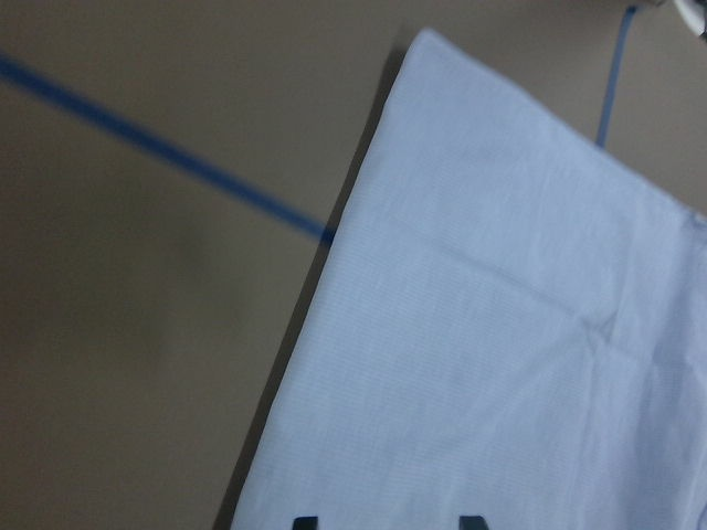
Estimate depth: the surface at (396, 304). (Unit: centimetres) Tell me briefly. The depth of the surface at (396, 304) is 26.9 cm.
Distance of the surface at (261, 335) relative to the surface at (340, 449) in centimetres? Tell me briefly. The surface at (340, 449) and the surface at (261, 335) sit about 7.0 cm from each other.
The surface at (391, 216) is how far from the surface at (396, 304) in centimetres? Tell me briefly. The surface at (396, 304) and the surface at (391, 216) sit about 4.6 cm from each other.
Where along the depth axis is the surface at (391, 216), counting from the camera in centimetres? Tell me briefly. Relative to the camera, the surface at (391, 216) sits at a depth of 27.0 cm.
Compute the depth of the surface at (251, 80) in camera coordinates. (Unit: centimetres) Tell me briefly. The estimated depth of the surface at (251, 80) from the camera is 24.2 cm.
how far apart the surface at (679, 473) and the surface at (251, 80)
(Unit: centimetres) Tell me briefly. The 3D distance between the surface at (679, 473) and the surface at (251, 80) comes to 39.8 cm.
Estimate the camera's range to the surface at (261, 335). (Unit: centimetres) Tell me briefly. The surface at (261, 335) sits 23.4 cm from the camera.
